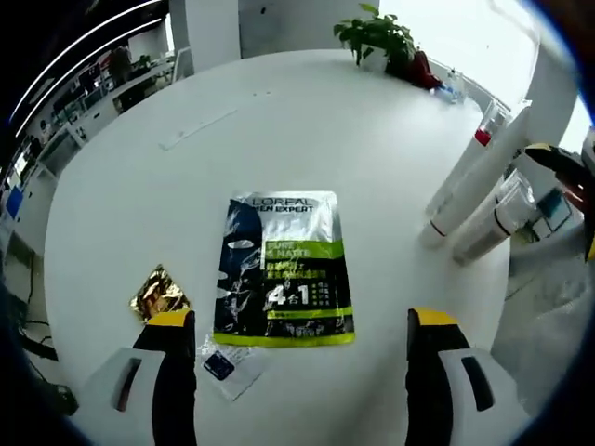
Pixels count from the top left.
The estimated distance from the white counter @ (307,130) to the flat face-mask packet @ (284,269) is 9.0 inches.
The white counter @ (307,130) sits 11.6 inches from the camera.
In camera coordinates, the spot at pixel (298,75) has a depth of 19.3 inches.
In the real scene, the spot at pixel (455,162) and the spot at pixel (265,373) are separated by 17.6 inches, point to point.
